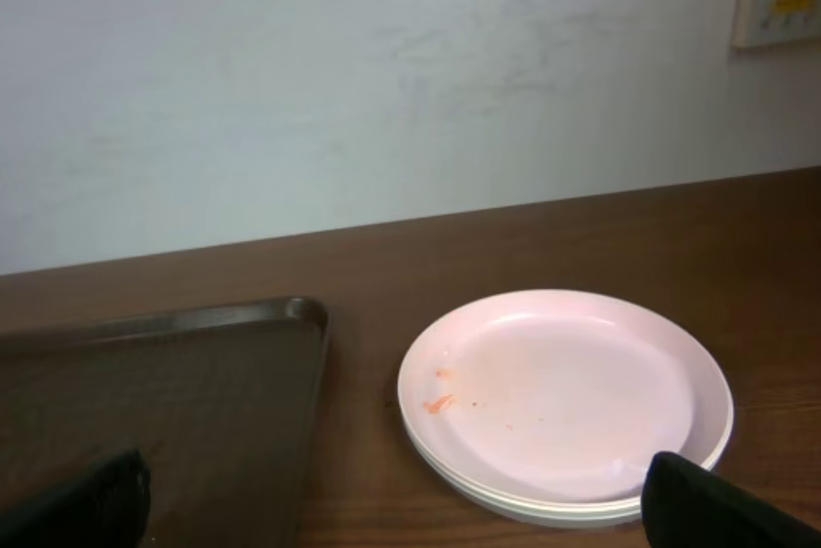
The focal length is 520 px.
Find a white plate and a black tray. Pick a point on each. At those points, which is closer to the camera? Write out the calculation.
White plate: pixel (559, 384), depth ~ 33.9 cm
Black tray: pixel (186, 385), depth ~ 40.2 cm
Comparison: 33.9 < 40.2
Answer: white plate
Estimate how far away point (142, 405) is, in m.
0.391
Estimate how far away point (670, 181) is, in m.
0.575
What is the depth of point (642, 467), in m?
0.276
